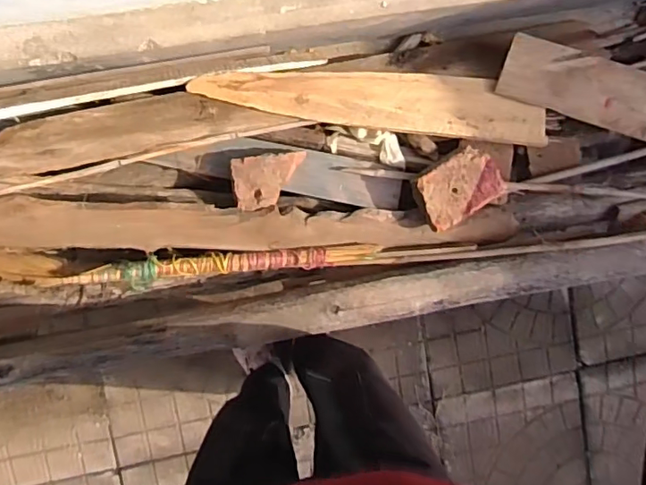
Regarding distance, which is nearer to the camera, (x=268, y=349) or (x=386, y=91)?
(x=386, y=91)

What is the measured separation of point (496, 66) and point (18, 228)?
0.947 meters

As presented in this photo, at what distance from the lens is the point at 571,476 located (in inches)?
59.49

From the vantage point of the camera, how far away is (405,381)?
1.418 m

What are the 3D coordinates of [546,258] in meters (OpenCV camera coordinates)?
(0.437, 0.029, 1.113)

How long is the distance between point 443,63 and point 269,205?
17.98 inches

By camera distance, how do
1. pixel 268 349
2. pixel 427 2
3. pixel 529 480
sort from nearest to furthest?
1. pixel 427 2
2. pixel 268 349
3. pixel 529 480

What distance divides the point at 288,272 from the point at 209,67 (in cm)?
44.1

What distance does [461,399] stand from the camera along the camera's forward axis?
144.9 cm

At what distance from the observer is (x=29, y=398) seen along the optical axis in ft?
4.173

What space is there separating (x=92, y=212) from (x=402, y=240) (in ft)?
1.917

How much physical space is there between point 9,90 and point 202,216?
1.331 ft

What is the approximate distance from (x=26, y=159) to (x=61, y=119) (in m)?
0.097

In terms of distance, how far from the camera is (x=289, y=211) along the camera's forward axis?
40.85 inches

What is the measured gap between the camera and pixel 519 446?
4.850 feet

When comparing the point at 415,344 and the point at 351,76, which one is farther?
the point at 415,344

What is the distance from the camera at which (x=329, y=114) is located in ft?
3.422

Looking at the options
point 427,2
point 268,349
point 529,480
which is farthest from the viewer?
point 529,480

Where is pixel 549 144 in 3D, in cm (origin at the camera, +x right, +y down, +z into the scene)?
(46.9, -20.5, 116.3)

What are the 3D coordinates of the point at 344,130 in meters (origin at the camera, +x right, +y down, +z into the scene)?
(0.041, -0.223, 1.084)

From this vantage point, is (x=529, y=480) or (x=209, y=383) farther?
(x=529, y=480)

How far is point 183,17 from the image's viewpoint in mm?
885

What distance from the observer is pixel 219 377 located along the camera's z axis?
4.421 feet
